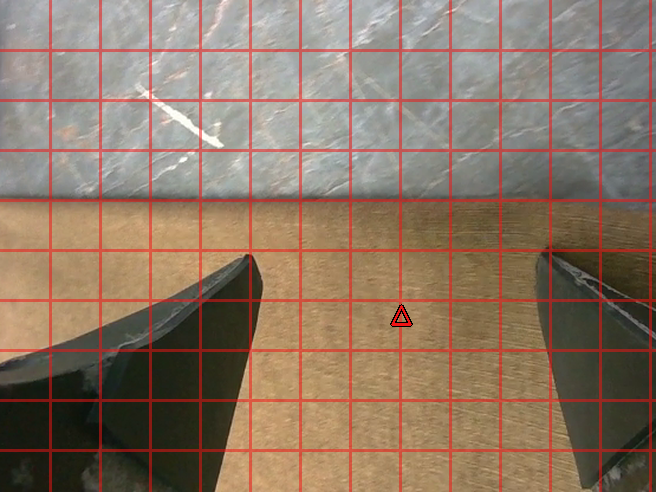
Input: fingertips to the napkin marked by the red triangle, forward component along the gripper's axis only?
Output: 0.5 centimeters
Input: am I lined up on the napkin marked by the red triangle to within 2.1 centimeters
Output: no
